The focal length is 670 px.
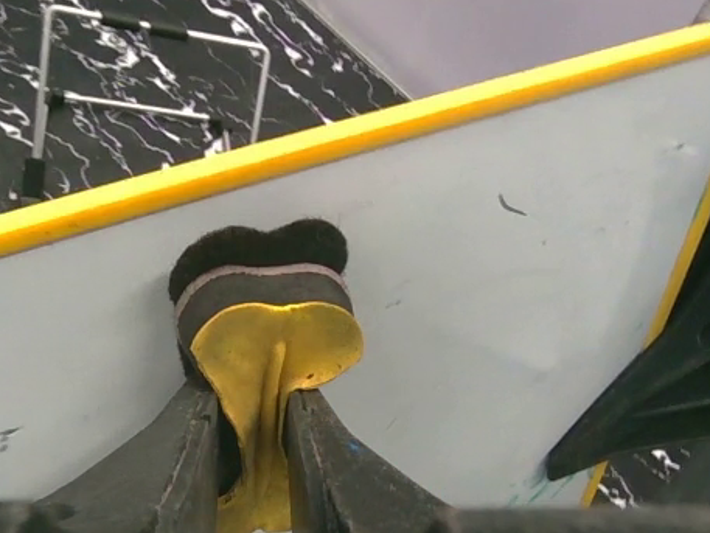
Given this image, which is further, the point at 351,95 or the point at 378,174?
the point at 351,95

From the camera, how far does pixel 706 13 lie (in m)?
0.219

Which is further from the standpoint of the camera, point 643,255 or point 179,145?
point 179,145

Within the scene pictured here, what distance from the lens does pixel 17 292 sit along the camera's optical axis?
115 mm

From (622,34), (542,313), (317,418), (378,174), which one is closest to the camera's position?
(317,418)

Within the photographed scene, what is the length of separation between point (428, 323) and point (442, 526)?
0.148m

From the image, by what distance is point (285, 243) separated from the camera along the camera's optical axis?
13.2 centimetres

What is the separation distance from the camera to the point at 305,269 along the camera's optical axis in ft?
0.430

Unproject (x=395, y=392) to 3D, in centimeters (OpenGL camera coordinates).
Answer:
(1.1, -3.5, -18.9)

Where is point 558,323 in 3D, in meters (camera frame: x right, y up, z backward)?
(0.062, -0.018, -0.218)

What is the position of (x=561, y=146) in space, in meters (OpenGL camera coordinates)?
(0.049, 0.029, -0.173)

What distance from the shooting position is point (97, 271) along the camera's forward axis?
0.122 meters

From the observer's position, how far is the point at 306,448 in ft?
0.320

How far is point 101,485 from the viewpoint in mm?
79

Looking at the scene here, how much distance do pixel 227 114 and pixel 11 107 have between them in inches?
7.20

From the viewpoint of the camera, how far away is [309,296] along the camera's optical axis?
0.124 meters

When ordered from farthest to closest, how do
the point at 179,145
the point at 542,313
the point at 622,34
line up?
the point at 622,34 > the point at 179,145 > the point at 542,313

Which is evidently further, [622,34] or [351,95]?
[351,95]

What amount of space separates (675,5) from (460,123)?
52.8 centimetres

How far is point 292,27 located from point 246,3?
0.184ft

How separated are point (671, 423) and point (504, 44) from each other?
51.0cm

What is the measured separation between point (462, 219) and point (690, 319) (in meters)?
0.121

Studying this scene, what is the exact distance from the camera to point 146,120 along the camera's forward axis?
1.835 ft
